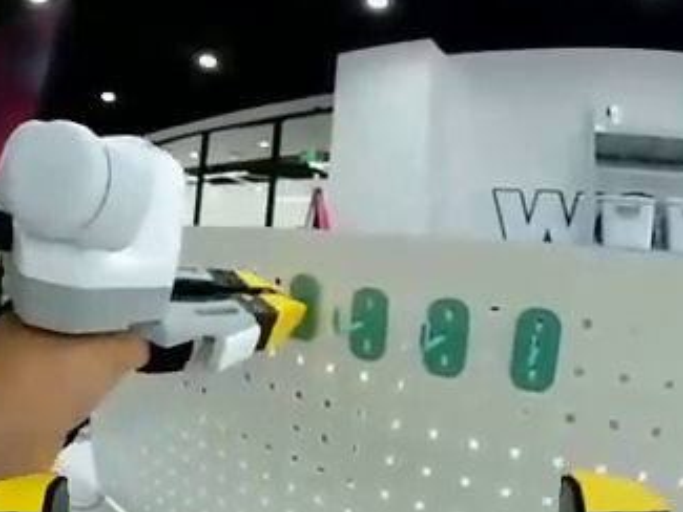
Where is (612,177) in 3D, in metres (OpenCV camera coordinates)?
(1.569, -0.467, 2.201)

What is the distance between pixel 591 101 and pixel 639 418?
2.721m

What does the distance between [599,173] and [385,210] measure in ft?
4.386

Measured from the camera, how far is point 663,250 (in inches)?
66.64

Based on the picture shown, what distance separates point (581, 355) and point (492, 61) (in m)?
2.920

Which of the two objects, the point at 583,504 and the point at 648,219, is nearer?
the point at 583,504

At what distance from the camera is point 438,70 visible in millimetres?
2699

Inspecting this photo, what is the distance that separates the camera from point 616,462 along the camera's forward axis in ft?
0.607

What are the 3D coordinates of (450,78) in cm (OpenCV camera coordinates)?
(75.1, -120.7, 279.5)

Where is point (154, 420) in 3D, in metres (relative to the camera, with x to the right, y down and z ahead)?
(-0.189, 0.167, 0.402)

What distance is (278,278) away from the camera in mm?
315

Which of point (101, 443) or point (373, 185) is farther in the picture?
point (373, 185)

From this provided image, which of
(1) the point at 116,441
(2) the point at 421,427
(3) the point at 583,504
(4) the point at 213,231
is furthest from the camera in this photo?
(1) the point at 116,441

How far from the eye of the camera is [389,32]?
3.077 metres

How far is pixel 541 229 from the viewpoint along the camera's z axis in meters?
2.442

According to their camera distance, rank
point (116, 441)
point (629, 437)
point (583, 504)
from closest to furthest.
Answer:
point (583, 504) < point (629, 437) < point (116, 441)

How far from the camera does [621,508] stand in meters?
0.079

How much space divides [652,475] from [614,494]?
14.0cm

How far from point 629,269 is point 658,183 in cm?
253.5

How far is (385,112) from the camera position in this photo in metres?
2.742

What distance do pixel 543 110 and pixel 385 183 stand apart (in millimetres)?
1117

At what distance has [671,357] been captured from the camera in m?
0.176

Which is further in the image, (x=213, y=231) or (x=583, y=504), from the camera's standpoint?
(x=213, y=231)
